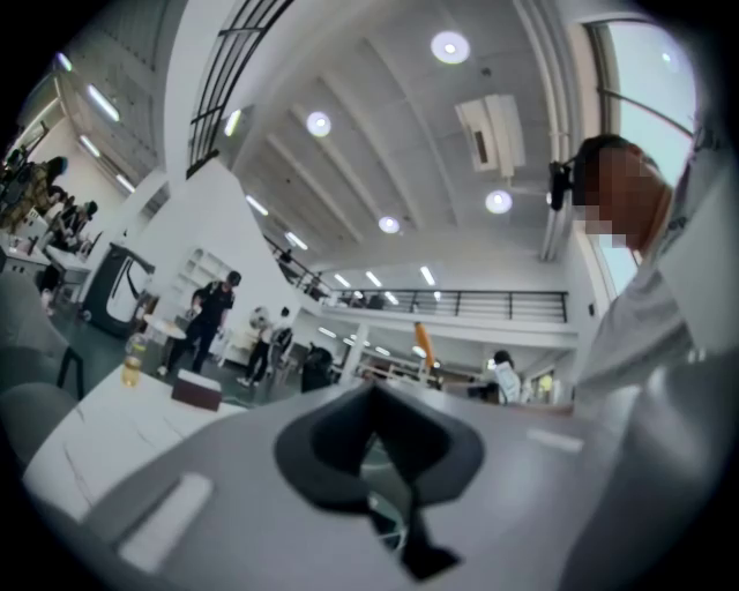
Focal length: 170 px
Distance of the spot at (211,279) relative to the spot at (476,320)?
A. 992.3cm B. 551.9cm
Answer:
B
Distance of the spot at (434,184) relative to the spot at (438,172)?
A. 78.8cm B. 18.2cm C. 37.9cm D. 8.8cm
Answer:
C
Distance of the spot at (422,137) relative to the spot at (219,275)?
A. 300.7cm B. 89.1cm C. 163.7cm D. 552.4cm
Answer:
D
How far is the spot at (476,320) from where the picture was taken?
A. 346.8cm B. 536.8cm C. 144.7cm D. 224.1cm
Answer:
A
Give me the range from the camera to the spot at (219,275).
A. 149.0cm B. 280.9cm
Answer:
B
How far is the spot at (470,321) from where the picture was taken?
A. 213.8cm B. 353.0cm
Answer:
B
